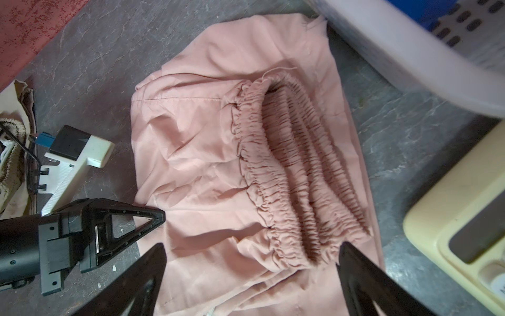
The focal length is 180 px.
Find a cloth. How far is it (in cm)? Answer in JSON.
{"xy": [250, 166], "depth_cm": 15.7}
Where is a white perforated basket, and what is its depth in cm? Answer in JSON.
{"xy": [449, 62], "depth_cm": 6.7}
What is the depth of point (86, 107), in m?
0.334
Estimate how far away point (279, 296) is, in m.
0.167
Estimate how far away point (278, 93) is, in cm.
16.9
